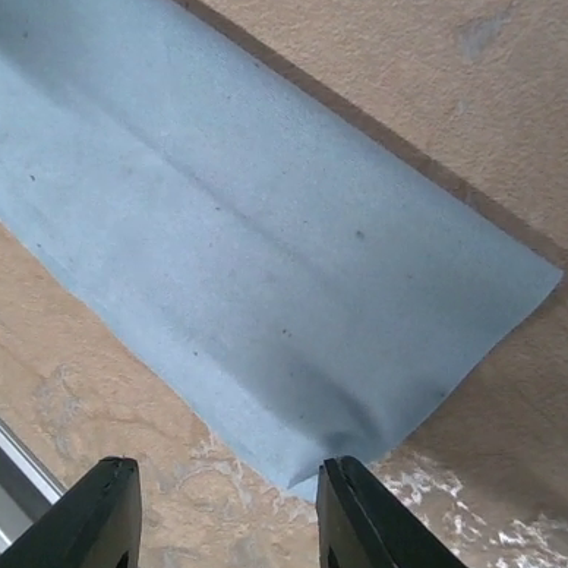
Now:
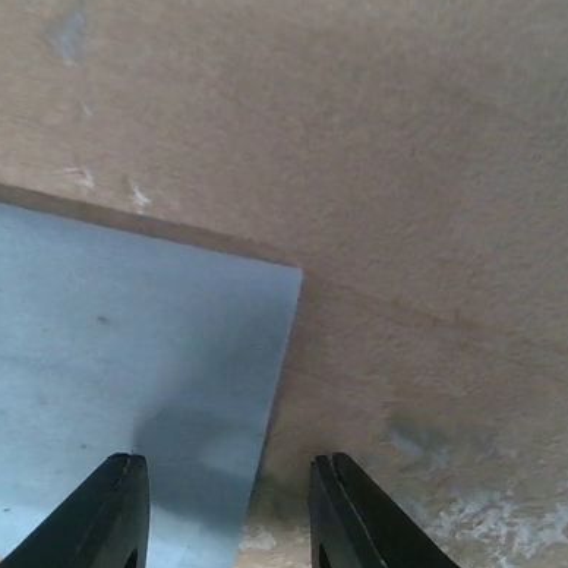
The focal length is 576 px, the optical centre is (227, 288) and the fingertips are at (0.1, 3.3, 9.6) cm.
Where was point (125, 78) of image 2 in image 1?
[512, 92]
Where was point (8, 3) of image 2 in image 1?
out of view
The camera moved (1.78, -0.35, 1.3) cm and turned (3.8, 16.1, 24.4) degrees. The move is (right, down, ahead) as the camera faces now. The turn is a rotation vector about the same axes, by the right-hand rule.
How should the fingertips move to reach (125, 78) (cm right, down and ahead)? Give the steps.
Same point in image 1: (512, 92)
Lens distortion: small
With the camera's turn undone = (512, 92) rotated by (-3.8, -16.1, -24.4) degrees = (245, 87)
Disparity in x = 245 − 125 = 120 px
Pixels from centre = 245 − 227 = 18 px
Depth = (focal length × move right − pixels from centre × move ahead) ÷ disparity = (576 × 1.78 − 18 × 1.3) ÷ 120 = (1025.28 − 23.4) ÷ 120 = 1001.88 ÷ 120 = 8.3 cm
Right of the camera = (x − centre x) × depth ÷ focal length = (125 − 227) × 8.3 ÷ 576 = -1.5 cm
Down from the camera = (y − centre y) × depth ÷ focal length = (78 − 288) × 8.3 ÷ 576 = -3.0 cm
From the fingertips = (right, down, depth) − fingertips = (-1.5, -3.0, 8.3) − (0.1, 3.3, 9.6) = (-1.6, -6.3, -1.3) cm
Between the fingers? no
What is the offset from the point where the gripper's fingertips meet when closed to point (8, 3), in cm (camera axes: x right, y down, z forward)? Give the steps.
Same point in image 1: out of view, so can't triangulate
Depth ≈ 8.0 cm
Right of the camera = (x − centre x) × depth ÷ focal length = (8 − 227) × 8.0 ÷ 576 = -3.0 cm
Down from the camera = (y − centre y) × depth ÷ focal length = (3 − 288) × 8.0 ÷ 576 = -4.0 cm
From the fingertips = (right, down, depth) − fingertips = (-3.0, -4.0, 8.0) − (0.1, 3.3, 9.6) = (-3.1, -7.3, -1.6) cm
Between the fingers? no
